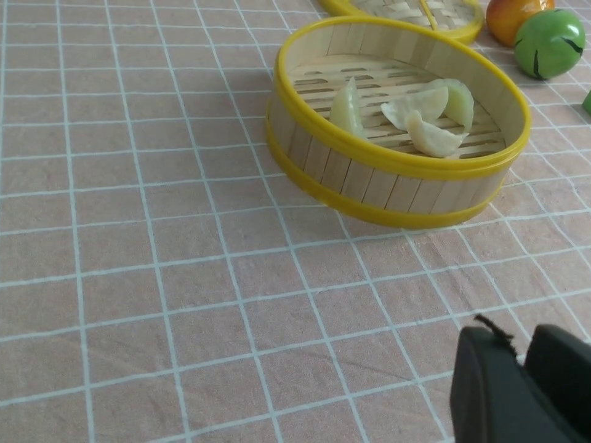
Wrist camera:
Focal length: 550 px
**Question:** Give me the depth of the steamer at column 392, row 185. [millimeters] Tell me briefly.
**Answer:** Its depth is about 428 millimeters.

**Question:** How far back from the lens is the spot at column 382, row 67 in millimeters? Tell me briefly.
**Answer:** It's 567 millimeters away.

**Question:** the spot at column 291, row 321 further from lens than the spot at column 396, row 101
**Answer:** no

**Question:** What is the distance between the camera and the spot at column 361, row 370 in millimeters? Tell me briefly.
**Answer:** The spot at column 361, row 370 sits about 361 millimeters away.

